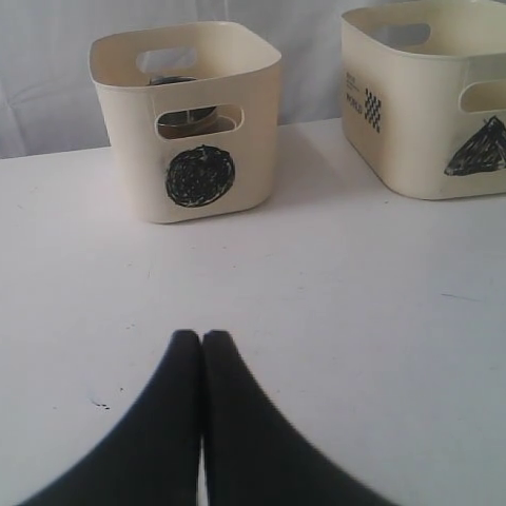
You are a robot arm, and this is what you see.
Please check if the circle bin at (190, 173)'s width goes beyond 0.4 m.
(a) Yes
(b) No
b
Estimate how far from the lens the circle bin at (190, 173) is.
(a) 0.979 m
(b) 0.487 m
(c) 1.968 m
b
